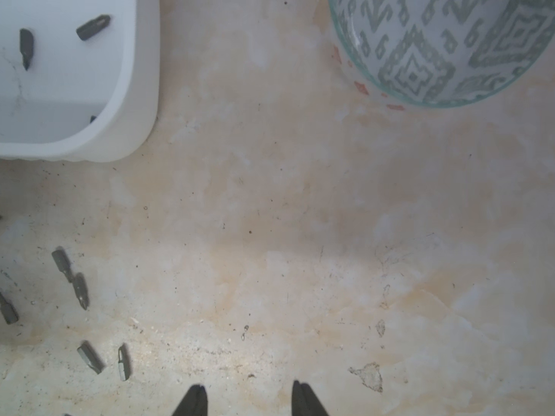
Give me the depth of the patterned bowl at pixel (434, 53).
About 16.7 centimeters from the camera.
how far is the patterned bowl off the gripper centerline, left or right?
Around 11.8 centimeters to the right.
